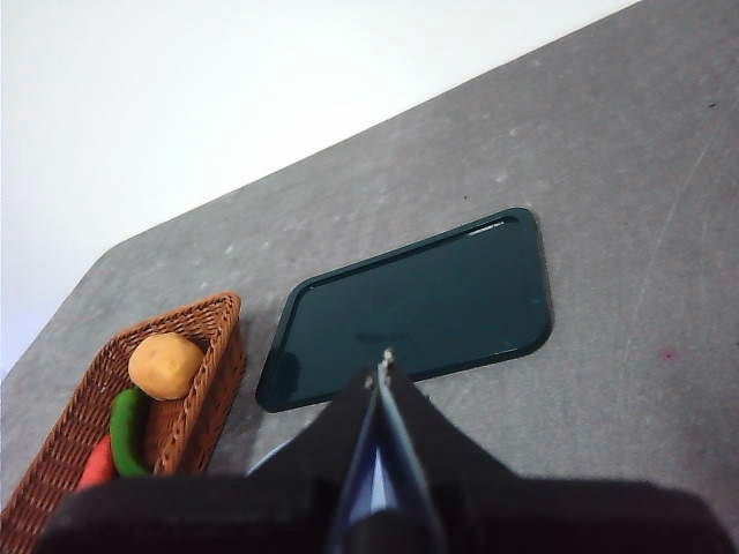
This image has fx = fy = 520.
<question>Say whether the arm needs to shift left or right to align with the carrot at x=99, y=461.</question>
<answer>Left, judging by the image.</answer>
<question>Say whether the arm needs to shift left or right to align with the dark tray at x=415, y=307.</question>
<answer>Right, judging by the image.</answer>
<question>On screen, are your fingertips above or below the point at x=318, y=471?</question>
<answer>In the picture, the fingertips are above the point at x=318, y=471.</answer>
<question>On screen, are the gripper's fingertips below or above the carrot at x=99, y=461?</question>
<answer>In the photo, the gripper's fingertips are above the carrot at x=99, y=461.</answer>
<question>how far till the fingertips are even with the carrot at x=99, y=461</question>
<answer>The carrot at x=99, y=461: 27.2 centimetres.</answer>
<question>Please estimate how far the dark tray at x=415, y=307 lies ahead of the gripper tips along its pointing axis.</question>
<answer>30.2 centimetres.</answer>
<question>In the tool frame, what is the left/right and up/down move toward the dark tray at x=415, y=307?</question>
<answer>It's 3.1 centimetres right and 11.6 centimetres down in the gripper's frame.</answer>
